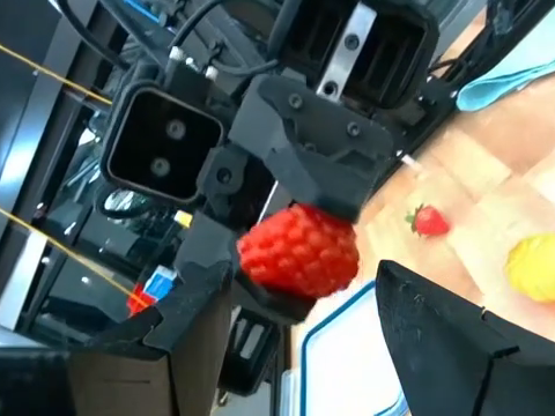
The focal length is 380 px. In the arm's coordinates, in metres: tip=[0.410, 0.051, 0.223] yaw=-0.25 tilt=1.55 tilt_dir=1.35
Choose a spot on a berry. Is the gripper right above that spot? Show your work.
Berry: at (298, 253)
Spot straight below the gripper: right of the picture
Gap right in the picture ≈ 0.012 m, after correcting for the viewing angle (in raw pixels, the point is left of the landing spot)
Gap up in the picture ≈ -0.021 m
Picture right, in the arm's axes = (cos(yaw), sin(yaw)) = (cos(-0.25), sin(-0.25)) = (0.969, -0.247)
Picture up, in the arm's axes = (-sin(yaw), cos(yaw)) = (0.247, 0.969)
Move = gap right * picture right + gap up * picture up = 0.012 * (0.969, -0.247) + (-0.021) * (0.247, 0.969) = (0.006, -0.023) m
Target = tip + move = (0.410, 0.051) + (0.006, -0.023) = (0.416, 0.028) m
Distance to move = sqrt(0.006^2 + (-0.023)^2) = 0.024 m
Lined up (within 0.02 m)? 0.024 >= 0.02, so no
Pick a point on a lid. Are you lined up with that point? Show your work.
Lid: at (350, 385)
Spot straight below the gripper: right of the picture
Gap right in the picture ≈ -0.178 m
Gap up in the picture ≈ 0.213 m
Picture right, in the arm's axes = (cos(yaw), sin(yaw)) = (cos(-0.25), sin(-0.25)) = (0.969, -0.247)
Picture up, in the arm's axes = (-sin(yaw), cos(yaw)) = (0.247, 0.969)
Move = gap right * picture right + gap up * picture up = -0.178 * (0.969, -0.247) + 0.213 * (0.247, 0.969) = (-0.120, 0.250) m
Target = tip + move = (0.410, 0.051) + (-0.120, 0.250) = (0.290, 0.301) m
Distance to move = sqrt((-0.120)^2 + 0.250^2) = 0.277 m
Lined up (within 0.02 m)? 0.277 >= 0.02, so no
